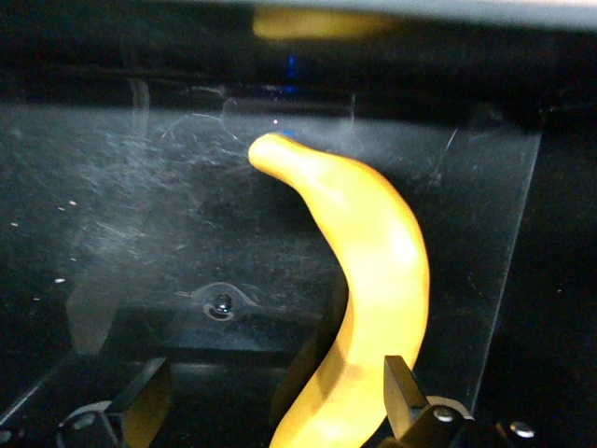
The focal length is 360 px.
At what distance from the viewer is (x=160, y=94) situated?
16.1cm

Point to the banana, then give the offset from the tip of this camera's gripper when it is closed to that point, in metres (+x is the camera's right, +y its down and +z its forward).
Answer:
[373,234], offset (0.041, -0.059, -0.013)

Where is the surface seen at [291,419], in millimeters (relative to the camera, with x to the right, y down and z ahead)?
(-5, 106, 199)

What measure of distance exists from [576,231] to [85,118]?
0.722 ft

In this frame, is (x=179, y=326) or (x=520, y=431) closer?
(x=520, y=431)

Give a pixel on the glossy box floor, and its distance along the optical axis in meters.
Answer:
(140, 206), 0.176 meters

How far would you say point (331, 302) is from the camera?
19.4cm

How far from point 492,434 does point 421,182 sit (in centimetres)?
10.9

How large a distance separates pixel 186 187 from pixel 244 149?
0.034 metres

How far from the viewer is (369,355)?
163mm

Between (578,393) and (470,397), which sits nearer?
(578,393)

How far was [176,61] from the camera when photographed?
0.448 feet

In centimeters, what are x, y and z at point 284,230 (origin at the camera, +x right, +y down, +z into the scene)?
(-0.9, 0.1, 18.1)

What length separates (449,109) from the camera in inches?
6.47

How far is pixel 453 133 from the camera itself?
167 millimetres

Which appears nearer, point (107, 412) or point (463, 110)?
point (107, 412)

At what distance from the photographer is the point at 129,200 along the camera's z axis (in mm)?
175

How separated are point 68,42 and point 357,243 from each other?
12.9 centimetres

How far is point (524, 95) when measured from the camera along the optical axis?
0.153m
